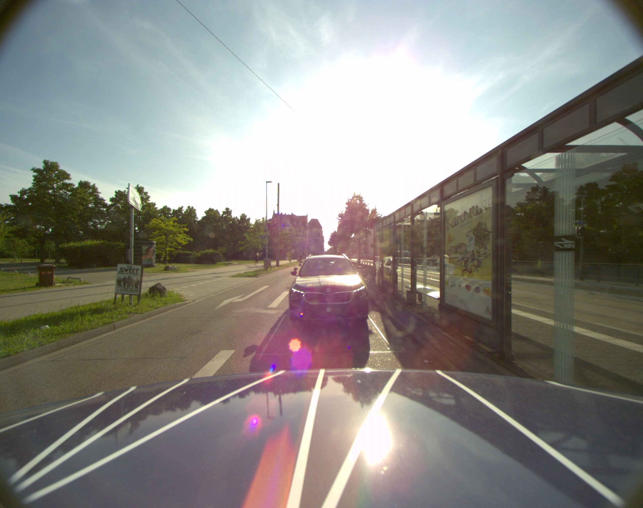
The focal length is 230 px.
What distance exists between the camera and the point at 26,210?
28954 millimetres

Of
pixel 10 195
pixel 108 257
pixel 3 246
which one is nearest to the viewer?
pixel 3 246

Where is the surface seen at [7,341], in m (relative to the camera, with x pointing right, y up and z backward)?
(-5.86, -1.58, -4.19)

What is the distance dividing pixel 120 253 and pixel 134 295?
77.9ft

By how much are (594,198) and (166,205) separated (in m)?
58.9

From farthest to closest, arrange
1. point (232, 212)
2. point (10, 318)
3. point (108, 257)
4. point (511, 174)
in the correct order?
point (232, 212)
point (108, 257)
point (10, 318)
point (511, 174)

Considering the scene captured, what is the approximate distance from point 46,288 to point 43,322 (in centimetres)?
647

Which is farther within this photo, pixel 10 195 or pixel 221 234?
pixel 221 234

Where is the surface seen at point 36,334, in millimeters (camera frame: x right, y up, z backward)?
(-5773, -1560, -4546)

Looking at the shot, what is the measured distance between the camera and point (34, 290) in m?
8.97

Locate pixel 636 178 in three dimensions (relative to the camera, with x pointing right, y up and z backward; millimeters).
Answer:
(3923, 969, -2822)

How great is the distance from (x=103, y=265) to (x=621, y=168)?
33552 mm

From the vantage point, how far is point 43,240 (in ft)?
113

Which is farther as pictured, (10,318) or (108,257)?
(108,257)

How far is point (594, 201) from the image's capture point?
17.8 meters

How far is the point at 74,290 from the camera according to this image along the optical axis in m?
9.31

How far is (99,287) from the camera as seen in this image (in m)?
10.2

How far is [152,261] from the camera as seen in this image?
2188cm

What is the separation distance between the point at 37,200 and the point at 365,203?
4552 cm

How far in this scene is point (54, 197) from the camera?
1216 inches

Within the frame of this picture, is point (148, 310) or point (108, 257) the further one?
point (108, 257)

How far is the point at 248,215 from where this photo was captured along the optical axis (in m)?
61.8

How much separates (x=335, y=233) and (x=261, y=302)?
27.4 meters
